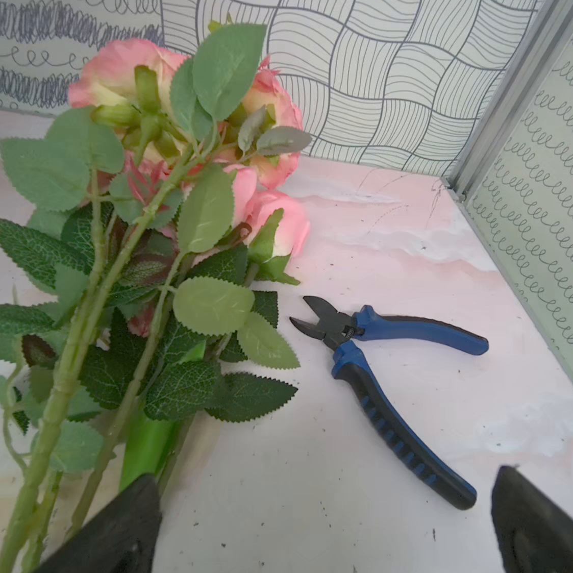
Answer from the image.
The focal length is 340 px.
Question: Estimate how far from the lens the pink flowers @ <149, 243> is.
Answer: 19.1 cm

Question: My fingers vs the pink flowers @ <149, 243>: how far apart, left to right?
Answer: left 9.8 cm

